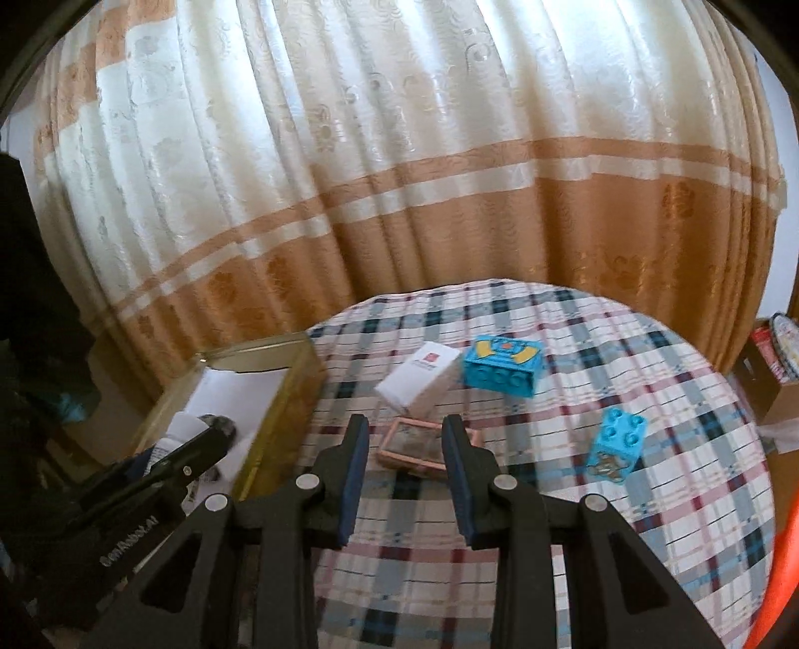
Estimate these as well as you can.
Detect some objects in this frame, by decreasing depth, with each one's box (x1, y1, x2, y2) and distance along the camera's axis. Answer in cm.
white small box: [375, 342, 462, 418]; 25.4 cm
blue toy block: [464, 336, 544, 397]; 23.5 cm
pink rectangular frame: [378, 417, 483, 476]; 21.4 cm
brown cardboard box: [133, 333, 325, 500]; 21.2 cm
blue toy block: [587, 407, 647, 484]; 14.3 cm

